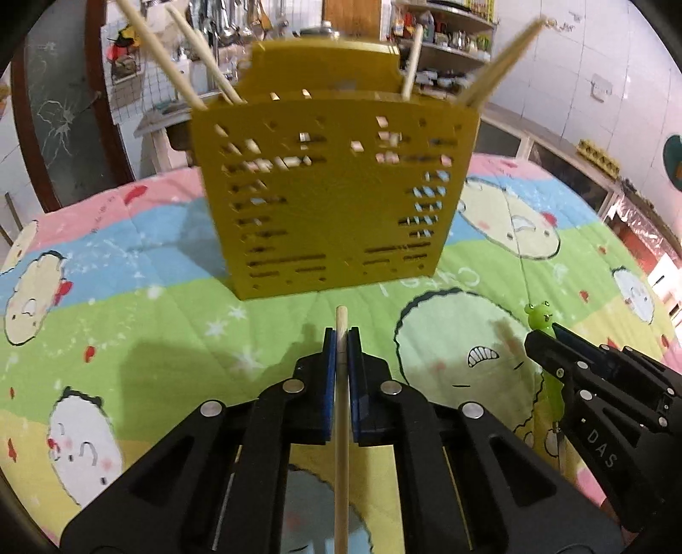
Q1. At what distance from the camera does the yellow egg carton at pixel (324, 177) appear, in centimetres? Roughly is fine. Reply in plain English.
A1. About 13 centimeters.

